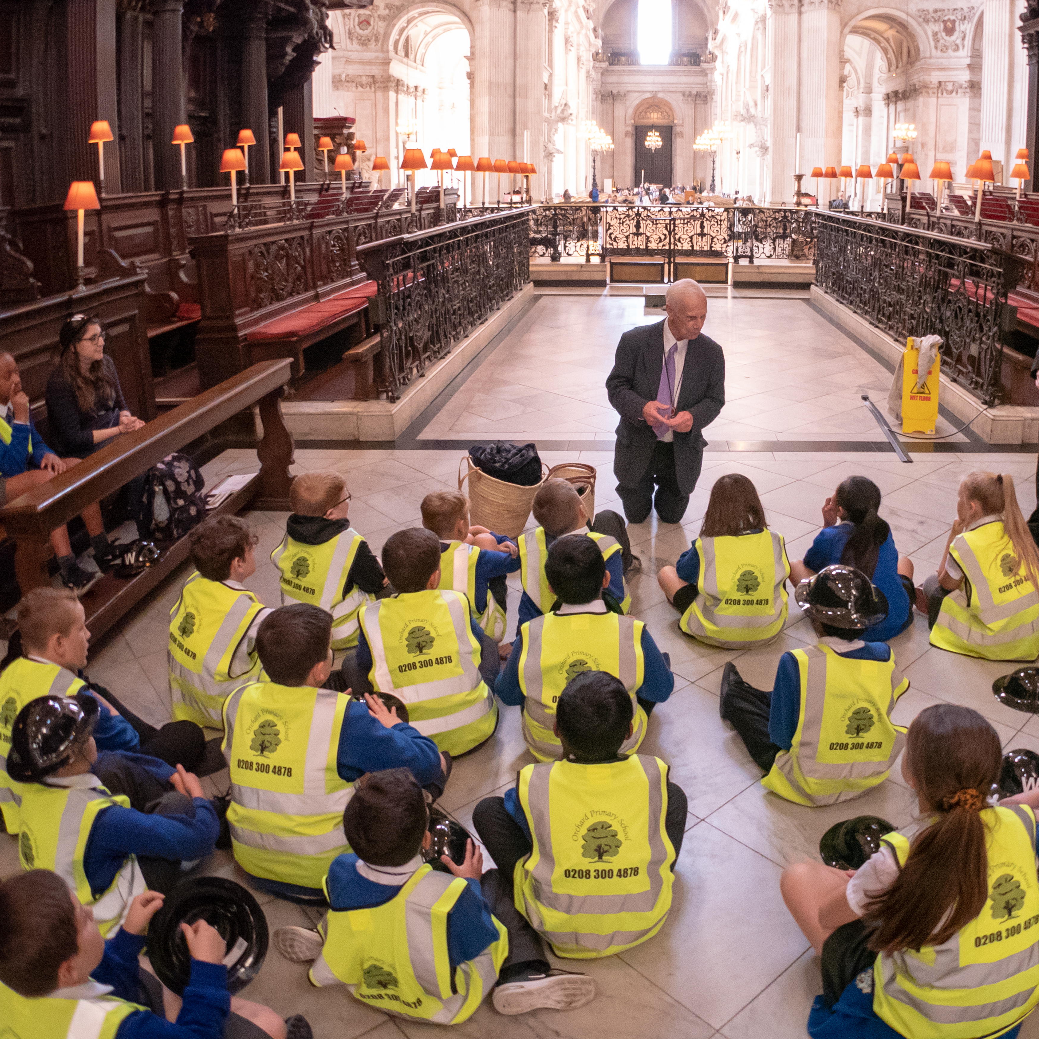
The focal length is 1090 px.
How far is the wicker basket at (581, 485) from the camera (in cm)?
584.8
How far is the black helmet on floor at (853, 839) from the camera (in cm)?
311.9
